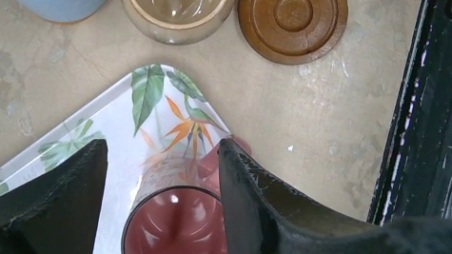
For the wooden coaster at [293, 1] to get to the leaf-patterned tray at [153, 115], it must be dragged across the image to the left.
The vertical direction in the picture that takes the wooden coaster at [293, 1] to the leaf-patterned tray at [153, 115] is down.
